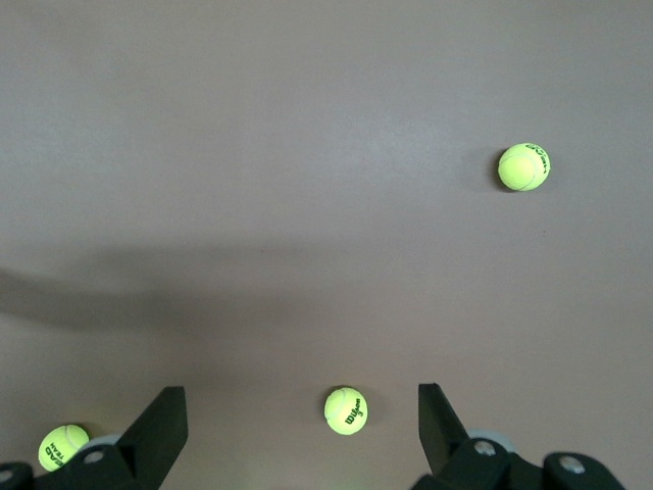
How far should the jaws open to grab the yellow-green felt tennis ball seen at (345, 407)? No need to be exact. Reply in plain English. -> Around 64 mm, I'd say.
